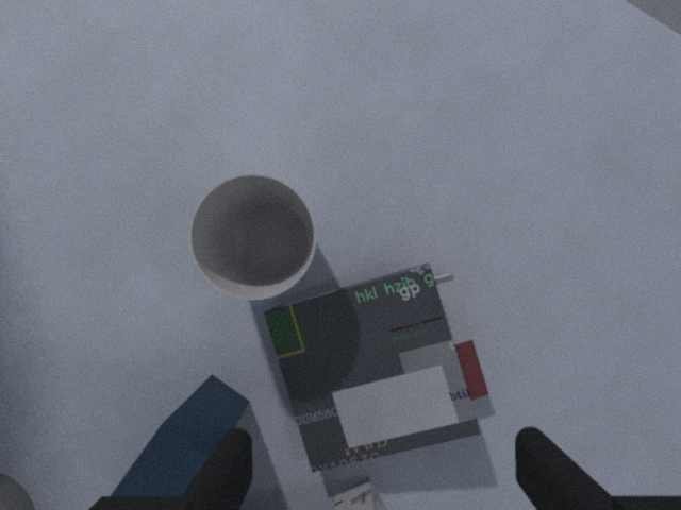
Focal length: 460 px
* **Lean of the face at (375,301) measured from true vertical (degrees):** 80
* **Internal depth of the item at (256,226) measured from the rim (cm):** 6.4
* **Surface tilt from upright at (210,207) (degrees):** 4
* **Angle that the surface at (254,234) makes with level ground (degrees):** 0
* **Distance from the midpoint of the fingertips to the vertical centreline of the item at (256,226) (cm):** 9.6
